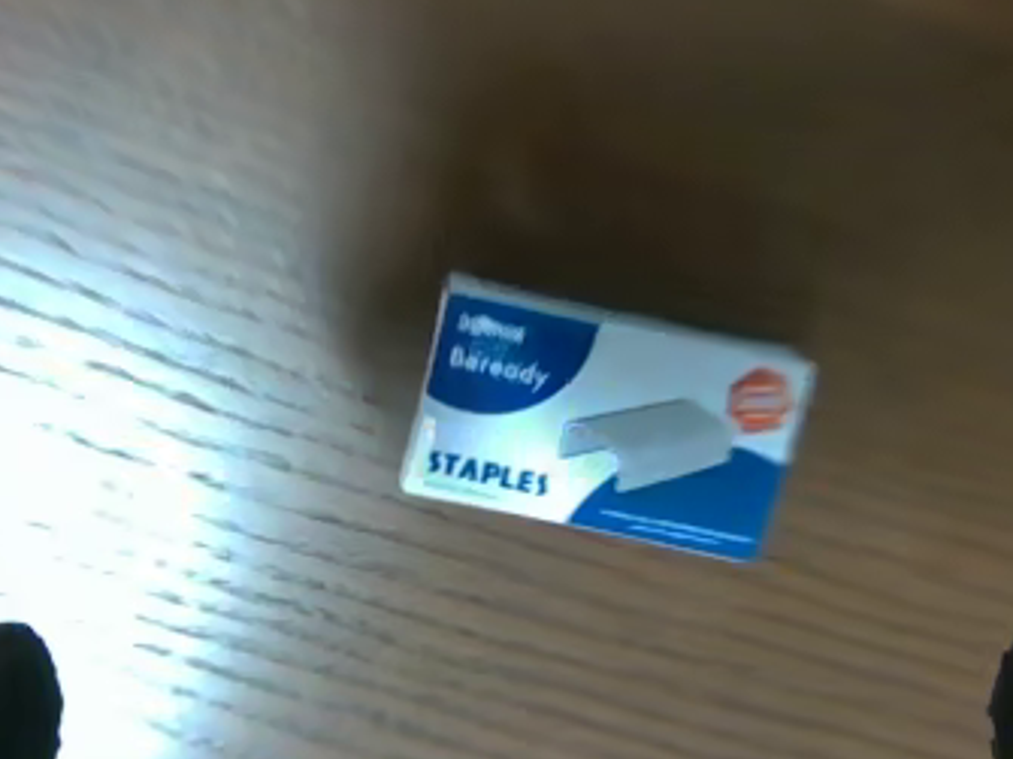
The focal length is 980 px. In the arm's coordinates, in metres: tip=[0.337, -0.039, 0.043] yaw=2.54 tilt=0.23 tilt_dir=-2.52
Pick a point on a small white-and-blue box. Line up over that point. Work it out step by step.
Small white-and-blue box: pixel (612, 421)
Going straight down, the gripper lands at: (487, 525)
Gap right in the image: about 0.017 m
Gap up in the image: about 0.015 m
Image right, in the arm's axes = (cos(yaw), sin(yaw)) = (cos(2.54), sin(2.54)) = (-0.824, 0.566)
Image up, in the arm's axes = (-sin(yaw), cos(yaw)) = (-0.566, -0.824)
Move = gap right * image right + gap up * image up = 0.017 * (-0.824, 0.566) + 0.015 * (-0.566, -0.824) = (-0.022, -0.003) m
Goal = tip + move = (0.337, -0.039) + (-0.022, -0.003) = (0.315, -0.042) m
Distance to move = sqrt((-0.022)^2 + (-0.003)^2) = 0.022 m
Lined up already (within 0.02 m)? 0.022 >= 0.02, so no
